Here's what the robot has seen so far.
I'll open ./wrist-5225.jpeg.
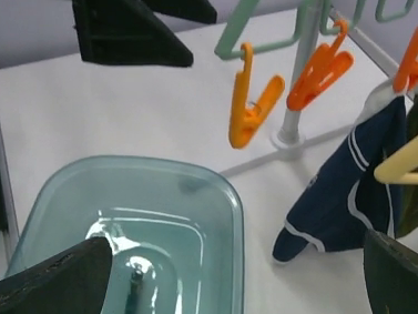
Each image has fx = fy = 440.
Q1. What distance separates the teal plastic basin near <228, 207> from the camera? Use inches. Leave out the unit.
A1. 22.1

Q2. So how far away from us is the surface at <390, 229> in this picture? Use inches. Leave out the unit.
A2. 17.4

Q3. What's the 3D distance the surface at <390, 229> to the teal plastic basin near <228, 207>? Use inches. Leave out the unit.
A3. 8.1

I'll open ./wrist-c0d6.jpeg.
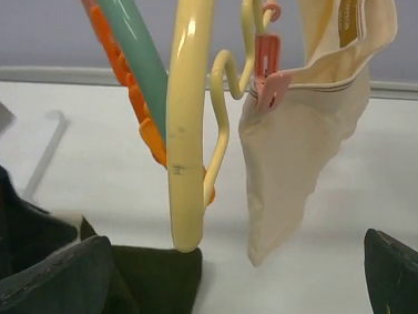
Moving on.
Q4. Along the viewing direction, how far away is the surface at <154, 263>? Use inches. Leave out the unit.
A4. 20.9

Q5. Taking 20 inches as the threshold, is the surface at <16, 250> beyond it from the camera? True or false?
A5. false

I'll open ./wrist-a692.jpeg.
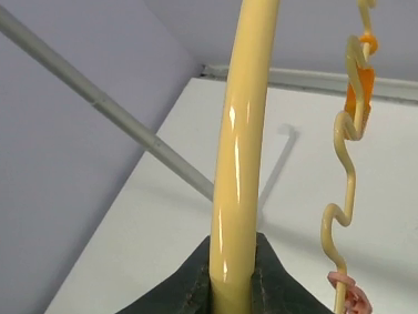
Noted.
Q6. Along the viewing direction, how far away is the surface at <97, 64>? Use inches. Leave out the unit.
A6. 37.3

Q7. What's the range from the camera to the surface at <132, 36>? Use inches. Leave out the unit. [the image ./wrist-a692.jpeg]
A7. 38.8

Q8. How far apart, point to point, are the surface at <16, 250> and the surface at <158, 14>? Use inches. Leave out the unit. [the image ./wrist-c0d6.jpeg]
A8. 19.1

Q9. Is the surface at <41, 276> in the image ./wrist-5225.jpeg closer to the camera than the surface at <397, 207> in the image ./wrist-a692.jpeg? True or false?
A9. true

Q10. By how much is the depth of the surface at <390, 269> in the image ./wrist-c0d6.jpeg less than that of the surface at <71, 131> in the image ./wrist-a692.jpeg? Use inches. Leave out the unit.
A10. 32.5

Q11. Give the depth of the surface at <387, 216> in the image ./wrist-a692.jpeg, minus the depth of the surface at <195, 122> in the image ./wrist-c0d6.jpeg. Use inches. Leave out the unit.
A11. 18.8

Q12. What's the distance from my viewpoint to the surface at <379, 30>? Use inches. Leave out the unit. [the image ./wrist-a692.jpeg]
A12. 25.7

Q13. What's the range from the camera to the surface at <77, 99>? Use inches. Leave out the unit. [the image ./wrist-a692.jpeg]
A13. 36.8

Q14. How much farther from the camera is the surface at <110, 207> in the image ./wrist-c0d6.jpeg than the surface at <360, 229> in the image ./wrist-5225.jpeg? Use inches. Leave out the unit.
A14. 6.2

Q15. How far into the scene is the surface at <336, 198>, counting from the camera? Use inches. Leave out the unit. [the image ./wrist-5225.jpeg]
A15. 18.2

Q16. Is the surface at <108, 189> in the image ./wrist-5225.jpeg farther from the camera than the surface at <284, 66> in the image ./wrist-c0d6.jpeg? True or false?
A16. false

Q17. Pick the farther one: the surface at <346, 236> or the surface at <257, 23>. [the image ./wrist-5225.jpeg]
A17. surface at <257, 23>

